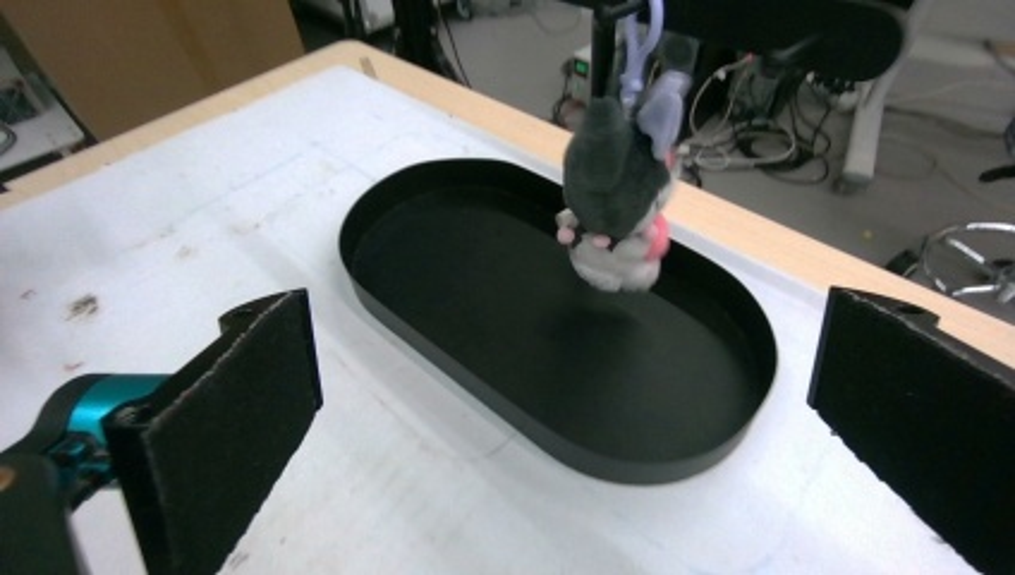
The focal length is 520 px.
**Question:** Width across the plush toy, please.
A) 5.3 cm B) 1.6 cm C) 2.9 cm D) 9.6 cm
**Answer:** A)

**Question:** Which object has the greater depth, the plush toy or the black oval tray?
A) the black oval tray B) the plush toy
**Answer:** A)

